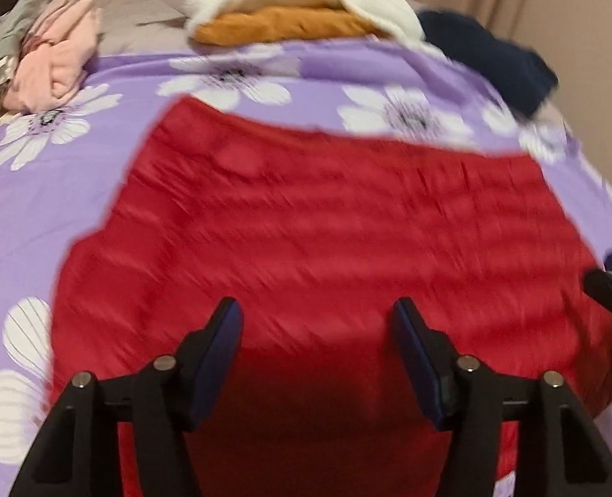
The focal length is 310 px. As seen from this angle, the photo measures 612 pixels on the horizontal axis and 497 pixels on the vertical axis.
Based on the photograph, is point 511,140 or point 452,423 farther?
point 511,140

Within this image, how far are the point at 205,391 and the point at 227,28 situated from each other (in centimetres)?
53.5

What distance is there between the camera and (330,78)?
0.497m

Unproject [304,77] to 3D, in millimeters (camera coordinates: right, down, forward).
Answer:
(-6, -309, 492)

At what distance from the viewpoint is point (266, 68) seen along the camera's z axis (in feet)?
1.550

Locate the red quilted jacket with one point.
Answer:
[321, 239]

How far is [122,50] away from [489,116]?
75.8cm

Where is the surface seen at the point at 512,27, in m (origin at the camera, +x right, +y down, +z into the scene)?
(1.039, -1.107, 0.973)

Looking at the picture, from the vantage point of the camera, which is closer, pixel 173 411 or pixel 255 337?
pixel 173 411

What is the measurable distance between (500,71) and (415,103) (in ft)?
0.830

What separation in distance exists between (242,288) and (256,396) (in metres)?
0.048

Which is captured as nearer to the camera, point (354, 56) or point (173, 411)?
point (173, 411)

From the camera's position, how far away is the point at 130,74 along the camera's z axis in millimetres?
430

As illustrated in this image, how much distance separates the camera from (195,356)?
3.20 inches

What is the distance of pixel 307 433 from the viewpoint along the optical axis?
0.356 feet

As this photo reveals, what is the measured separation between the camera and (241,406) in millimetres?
109

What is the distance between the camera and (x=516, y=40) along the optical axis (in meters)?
0.998

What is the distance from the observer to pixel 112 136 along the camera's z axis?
0.327 m
